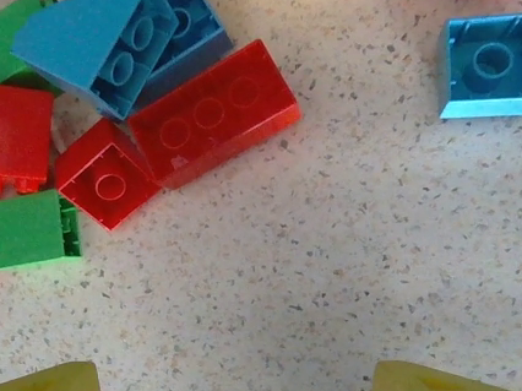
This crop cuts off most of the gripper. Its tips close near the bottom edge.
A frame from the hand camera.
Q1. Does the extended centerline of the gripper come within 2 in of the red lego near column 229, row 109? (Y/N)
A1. Y

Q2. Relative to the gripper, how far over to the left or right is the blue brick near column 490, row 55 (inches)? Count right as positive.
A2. 3.7

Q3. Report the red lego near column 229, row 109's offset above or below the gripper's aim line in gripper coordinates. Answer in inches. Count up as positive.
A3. 0.9

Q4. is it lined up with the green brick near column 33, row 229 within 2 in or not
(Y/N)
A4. N

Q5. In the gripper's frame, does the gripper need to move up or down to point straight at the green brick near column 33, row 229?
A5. down

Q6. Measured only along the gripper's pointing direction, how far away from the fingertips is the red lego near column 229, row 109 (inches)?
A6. 4.6

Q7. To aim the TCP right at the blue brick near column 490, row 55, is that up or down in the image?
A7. up

